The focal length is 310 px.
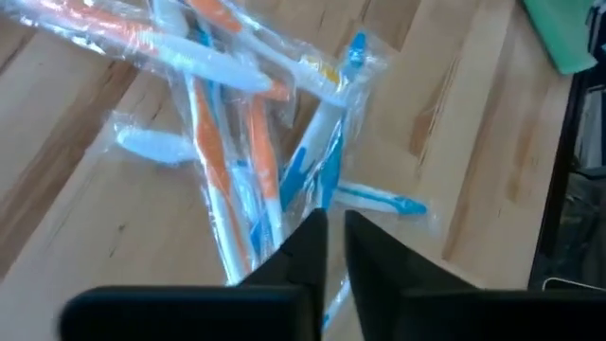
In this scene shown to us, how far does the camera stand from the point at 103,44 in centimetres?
13.7

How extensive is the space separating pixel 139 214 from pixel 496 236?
253mm

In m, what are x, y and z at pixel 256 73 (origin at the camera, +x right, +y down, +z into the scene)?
(-0.023, -0.047, 0.146)

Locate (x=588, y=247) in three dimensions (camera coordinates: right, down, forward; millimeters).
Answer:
(266, 70, 285)

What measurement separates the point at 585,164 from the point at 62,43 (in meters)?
0.421

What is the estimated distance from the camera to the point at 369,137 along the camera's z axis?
0.204 meters

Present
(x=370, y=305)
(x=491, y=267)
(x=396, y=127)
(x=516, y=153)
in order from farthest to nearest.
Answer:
(x=516, y=153), (x=491, y=267), (x=396, y=127), (x=370, y=305)

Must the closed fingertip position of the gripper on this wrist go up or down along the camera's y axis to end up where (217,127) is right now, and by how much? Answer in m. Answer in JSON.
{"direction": "up", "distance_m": 0.041}

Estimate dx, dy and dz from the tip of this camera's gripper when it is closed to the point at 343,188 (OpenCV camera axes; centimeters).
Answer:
(1.4, -1.0, 8.0)

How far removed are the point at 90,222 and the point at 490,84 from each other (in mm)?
295

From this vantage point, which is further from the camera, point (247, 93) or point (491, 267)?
point (491, 267)

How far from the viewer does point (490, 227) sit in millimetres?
239

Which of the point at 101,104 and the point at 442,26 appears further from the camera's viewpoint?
the point at 442,26

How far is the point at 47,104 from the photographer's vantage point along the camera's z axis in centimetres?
14.0

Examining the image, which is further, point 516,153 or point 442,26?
point 516,153

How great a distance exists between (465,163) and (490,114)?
0.173 ft

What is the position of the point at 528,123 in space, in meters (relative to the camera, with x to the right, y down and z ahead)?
(0.199, -0.044, 0.269)

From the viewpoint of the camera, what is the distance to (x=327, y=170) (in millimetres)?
167

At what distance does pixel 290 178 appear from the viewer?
0.158 m

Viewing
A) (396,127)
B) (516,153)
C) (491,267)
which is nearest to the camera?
(396,127)

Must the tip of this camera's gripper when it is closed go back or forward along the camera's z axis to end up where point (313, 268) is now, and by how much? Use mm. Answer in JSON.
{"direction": "back", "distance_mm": 45}

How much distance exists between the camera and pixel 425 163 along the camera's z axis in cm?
22.1

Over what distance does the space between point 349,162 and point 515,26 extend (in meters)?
0.219

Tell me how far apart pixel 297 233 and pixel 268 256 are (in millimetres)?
67

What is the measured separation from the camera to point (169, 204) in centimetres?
15.6

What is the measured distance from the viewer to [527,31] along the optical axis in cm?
28.1

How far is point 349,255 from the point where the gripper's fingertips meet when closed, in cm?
2.2
